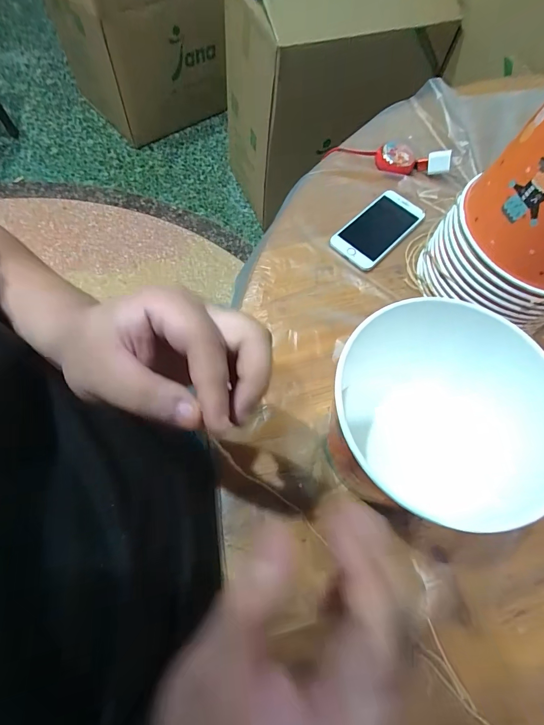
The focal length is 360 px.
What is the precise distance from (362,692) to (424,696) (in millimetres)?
217

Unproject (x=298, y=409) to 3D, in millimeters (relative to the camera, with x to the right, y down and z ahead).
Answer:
(27, 49, 376)

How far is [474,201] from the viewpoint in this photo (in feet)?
1.140

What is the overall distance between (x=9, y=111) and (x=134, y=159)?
0.638 metres

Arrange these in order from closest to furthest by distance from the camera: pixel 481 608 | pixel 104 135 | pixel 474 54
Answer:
pixel 481 608 < pixel 474 54 < pixel 104 135

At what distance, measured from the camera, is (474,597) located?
1.029 feet

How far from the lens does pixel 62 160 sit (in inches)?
59.66

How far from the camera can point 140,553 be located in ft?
0.821

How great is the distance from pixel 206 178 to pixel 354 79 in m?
0.699

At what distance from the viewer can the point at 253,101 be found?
1.308 metres

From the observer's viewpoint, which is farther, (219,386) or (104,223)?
(104,223)

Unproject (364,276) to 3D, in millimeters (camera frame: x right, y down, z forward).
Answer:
(114, -106, 445)

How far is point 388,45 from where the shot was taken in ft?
4.034

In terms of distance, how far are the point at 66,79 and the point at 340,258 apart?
81.30 inches

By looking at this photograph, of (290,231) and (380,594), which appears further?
(290,231)

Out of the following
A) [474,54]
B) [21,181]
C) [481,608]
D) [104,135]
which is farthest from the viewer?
[104,135]

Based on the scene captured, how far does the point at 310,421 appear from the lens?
371 mm

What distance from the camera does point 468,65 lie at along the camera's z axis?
1.094 metres

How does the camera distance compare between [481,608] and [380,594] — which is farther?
[481,608]

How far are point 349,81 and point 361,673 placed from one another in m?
1.801

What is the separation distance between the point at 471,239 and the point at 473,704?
395mm

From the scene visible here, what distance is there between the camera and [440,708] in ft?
0.914

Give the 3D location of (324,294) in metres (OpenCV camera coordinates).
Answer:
(0.063, -0.081, 0.430)
